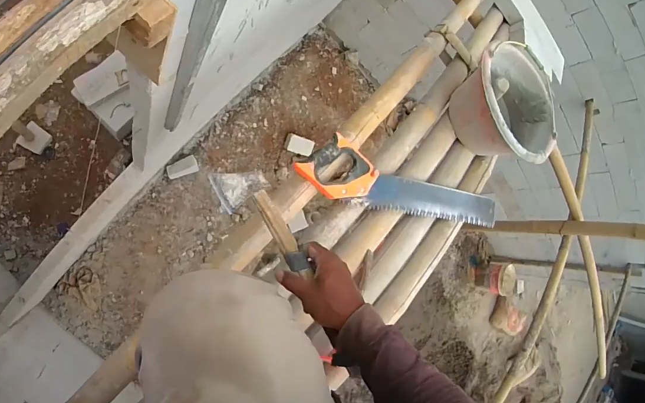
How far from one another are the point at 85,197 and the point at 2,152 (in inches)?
27.30

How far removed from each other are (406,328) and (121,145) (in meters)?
2.951

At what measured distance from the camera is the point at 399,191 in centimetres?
75.6

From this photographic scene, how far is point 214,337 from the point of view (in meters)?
0.225

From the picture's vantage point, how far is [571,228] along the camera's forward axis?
1507 millimetres

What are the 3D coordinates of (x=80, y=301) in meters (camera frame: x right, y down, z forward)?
(-1.556, 0.657, 1.926)

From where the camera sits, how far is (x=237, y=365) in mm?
228

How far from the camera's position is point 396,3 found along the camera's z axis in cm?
236.1

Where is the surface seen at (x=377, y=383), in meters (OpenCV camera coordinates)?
(0.075, 0.210, 0.390)

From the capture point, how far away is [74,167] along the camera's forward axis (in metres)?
1.971

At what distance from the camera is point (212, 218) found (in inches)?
100.93

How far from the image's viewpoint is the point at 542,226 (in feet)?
5.064

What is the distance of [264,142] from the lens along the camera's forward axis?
8.860ft

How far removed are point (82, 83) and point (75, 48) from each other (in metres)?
1.895

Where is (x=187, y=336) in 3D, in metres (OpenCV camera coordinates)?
(-0.087, 0.091, 0.219)

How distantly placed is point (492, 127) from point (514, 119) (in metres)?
0.247
